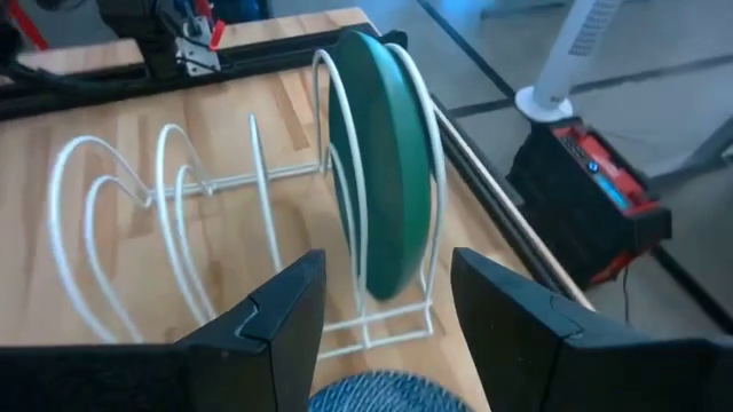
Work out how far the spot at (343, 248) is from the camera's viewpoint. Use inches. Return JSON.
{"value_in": 17.6}

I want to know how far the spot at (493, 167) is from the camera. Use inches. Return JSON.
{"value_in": 21.0}

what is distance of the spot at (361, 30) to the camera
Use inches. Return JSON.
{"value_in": 28.7}

